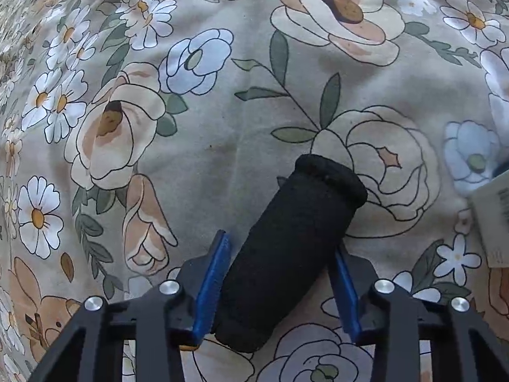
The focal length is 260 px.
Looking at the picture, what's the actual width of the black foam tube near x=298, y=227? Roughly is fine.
I'd estimate 3 cm.
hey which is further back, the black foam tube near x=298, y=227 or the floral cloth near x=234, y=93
The floral cloth is further away.
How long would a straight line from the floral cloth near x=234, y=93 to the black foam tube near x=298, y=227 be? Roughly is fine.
They're about 8 cm apart.
